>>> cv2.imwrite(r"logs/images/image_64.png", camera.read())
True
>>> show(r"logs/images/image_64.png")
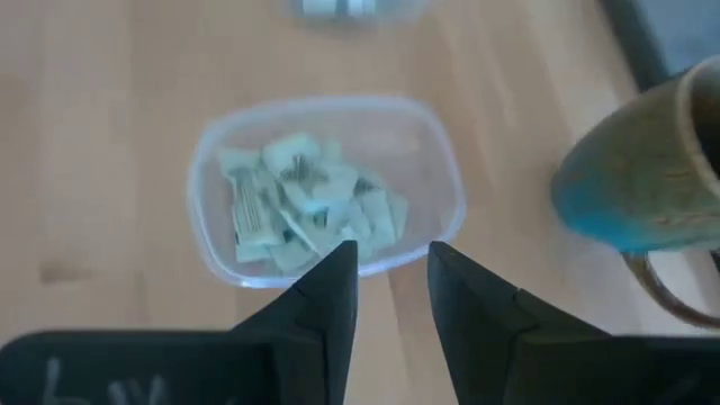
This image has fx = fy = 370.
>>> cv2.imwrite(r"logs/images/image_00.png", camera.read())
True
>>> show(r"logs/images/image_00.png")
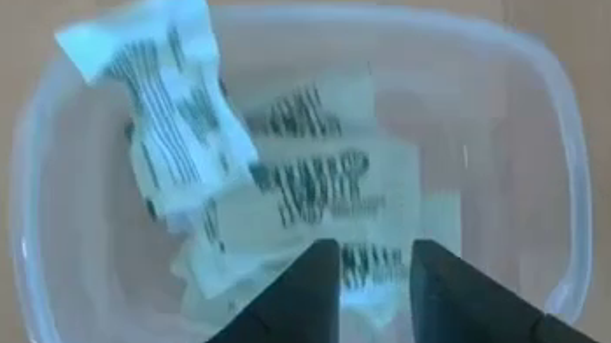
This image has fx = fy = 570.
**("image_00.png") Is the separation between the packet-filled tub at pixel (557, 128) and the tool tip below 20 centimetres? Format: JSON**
{"estimate": true}

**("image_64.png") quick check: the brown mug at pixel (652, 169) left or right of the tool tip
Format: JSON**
{"estimate": "right"}

